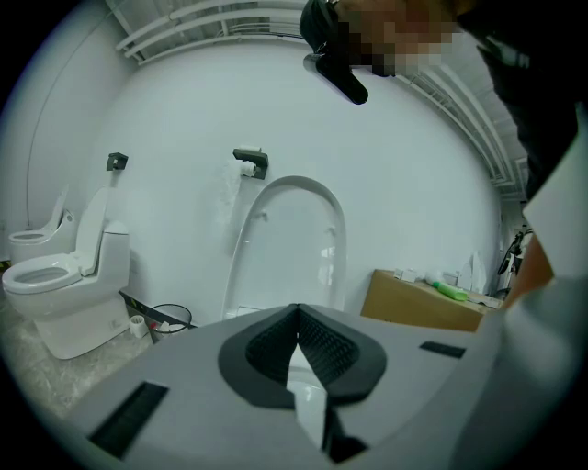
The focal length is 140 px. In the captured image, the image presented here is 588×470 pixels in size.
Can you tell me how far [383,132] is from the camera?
73.4 cm

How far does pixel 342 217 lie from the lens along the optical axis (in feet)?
1.621

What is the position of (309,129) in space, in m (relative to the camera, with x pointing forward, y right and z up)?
(0.682, 0.083, 0.608)

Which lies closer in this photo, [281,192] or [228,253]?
[281,192]

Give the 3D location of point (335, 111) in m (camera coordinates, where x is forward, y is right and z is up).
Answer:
(0.694, 0.263, 0.796)

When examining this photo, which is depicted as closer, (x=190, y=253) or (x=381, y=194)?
(x=190, y=253)

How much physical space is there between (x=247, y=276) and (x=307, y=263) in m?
0.207

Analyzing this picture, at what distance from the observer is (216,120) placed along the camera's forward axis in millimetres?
624

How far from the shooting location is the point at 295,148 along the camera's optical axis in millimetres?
679

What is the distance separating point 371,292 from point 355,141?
908 mm

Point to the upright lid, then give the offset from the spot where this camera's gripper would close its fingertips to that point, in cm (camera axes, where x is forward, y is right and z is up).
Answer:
(295, 238), offset (37.1, -0.6, 4.4)

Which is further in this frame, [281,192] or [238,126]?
[238,126]

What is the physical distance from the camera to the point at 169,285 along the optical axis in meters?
0.624

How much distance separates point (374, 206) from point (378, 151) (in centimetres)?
37.8

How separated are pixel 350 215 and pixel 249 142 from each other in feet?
2.229

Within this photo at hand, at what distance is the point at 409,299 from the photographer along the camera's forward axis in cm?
45.7

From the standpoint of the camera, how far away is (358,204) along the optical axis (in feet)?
2.369

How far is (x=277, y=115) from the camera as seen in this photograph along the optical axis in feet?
2.168
